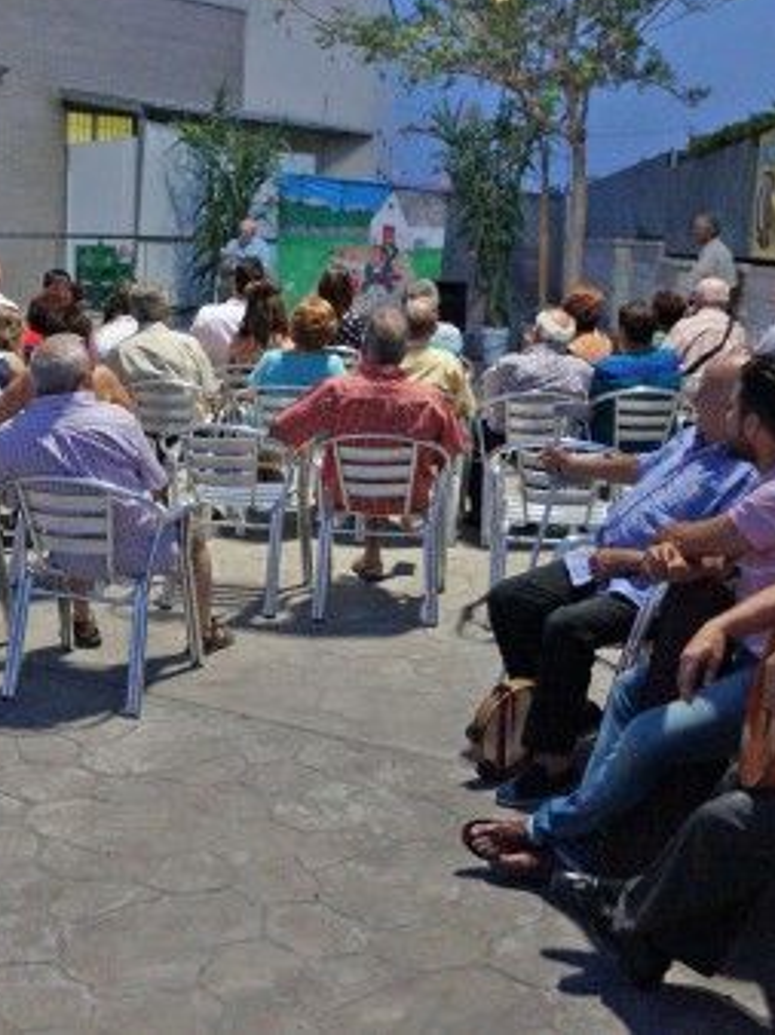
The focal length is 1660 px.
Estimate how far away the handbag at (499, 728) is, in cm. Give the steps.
Edges: (505, 677), (491, 779)
Physical span ≈ 30.7 cm
Apparent span = √((505 - 491)² + (779 - 677)²) = 103 px
Depth = focal length · physical span / apparent span = 1660 · 30.7 / 103 = 494.8 cm
